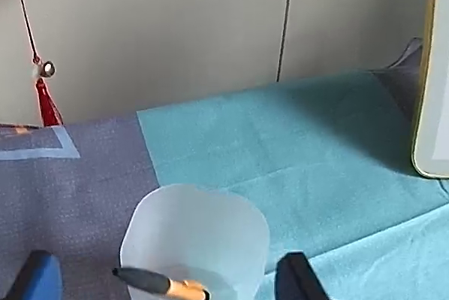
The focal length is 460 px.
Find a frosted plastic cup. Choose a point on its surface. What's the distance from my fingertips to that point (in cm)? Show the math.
Where the fingertips would meet: at (173, 265), depth ≈ 13.1 cm
Frosted plastic cup: at (194, 268), depth ≈ 23.1 cm
Ahead = object depth − fingertip depth = 23.1 − 13.1 = 10.0 cm
Right of the fingertips ≈ 1.1 cm
Down from the fingertips ≈ 2.8 cm
Distance = √(ahead² + right² + down²) = √(10.0² + 1.1² + 2.8²) = 10.4 cm
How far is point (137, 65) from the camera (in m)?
0.642
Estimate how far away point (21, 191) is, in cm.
36.4
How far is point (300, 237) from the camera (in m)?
0.328
